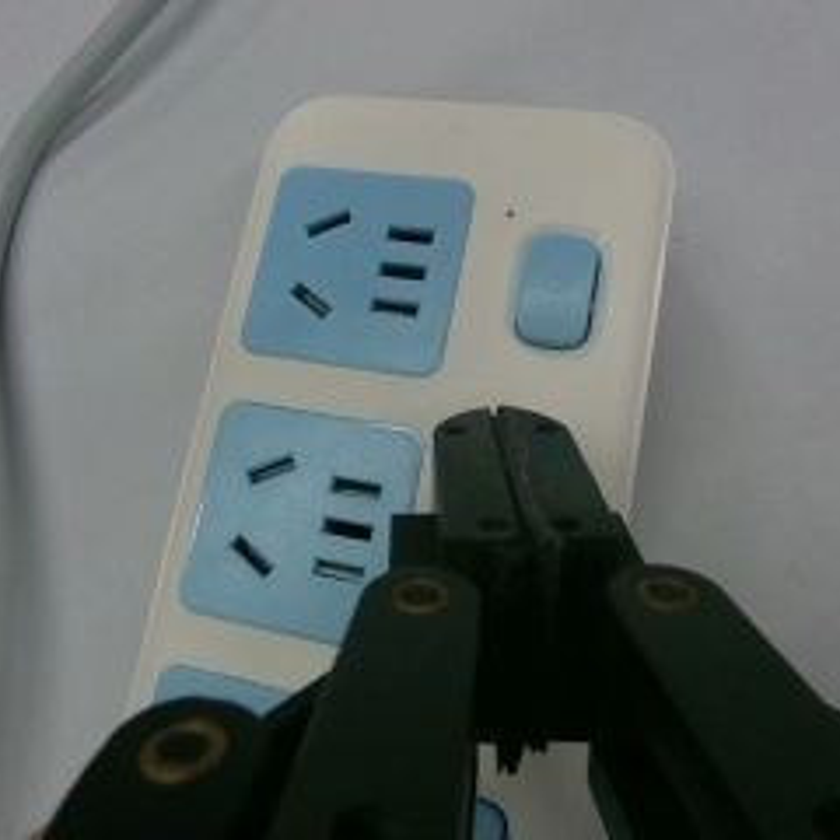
To land on the strip, should the blue switch move up or down on screen? Answer: Up.
Is the blue switch slimmer than 24 mm? Answer yes or no. Answer: Yes.
